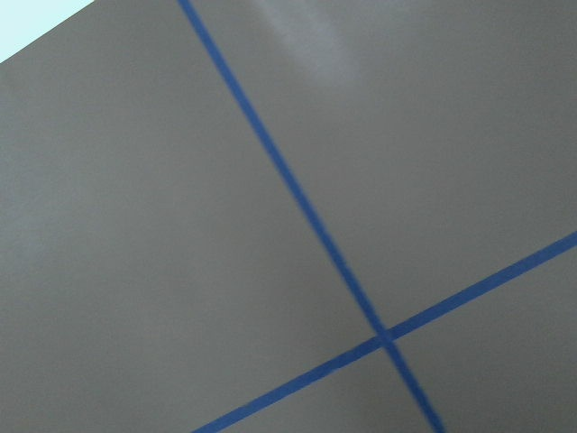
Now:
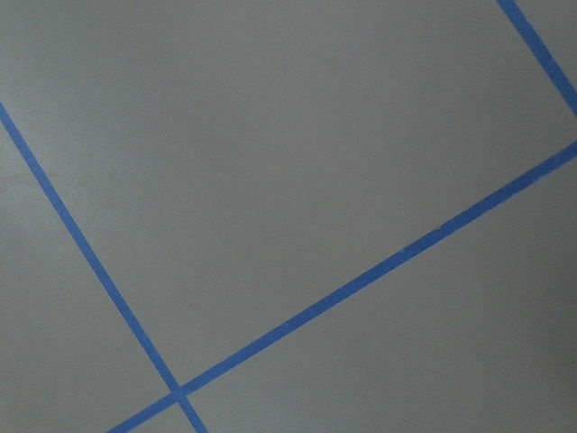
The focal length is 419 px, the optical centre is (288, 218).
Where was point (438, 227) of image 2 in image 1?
[218, 417]
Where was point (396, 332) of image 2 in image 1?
out of view
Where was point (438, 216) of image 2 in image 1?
[218, 407]
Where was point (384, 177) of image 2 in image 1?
[176, 363]
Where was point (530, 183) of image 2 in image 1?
[299, 388]
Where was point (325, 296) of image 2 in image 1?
out of view
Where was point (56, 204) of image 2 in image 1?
out of view
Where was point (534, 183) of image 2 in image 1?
[302, 388]
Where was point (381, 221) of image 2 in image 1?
[169, 403]
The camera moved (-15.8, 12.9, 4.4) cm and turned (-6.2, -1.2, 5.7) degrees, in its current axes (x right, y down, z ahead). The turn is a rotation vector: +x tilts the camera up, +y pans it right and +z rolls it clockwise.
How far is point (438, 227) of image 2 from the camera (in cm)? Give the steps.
In image 1: (218, 417)
Lens distortion: small
Without the rotation = (218, 417) rotated by (6.2, 1.2, -5.7) degrees = (247, 369)
Parallax in x = 247 - 438 = -191 px
Pixels from centre = 247 - 288 = -41 px
Depth = (focal length * move right - pixels from centre * move ahead) / parallax = (419 * (-15.8) - (-41) * 4.4) / (-191) = (-6620.2 - (-180.4)) / (-191) = -6439.8 / (-191) = 33.7 cm
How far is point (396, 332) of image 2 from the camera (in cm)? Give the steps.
In image 1: out of view, so can't triangulate
Depth ≈ 34.6 cm
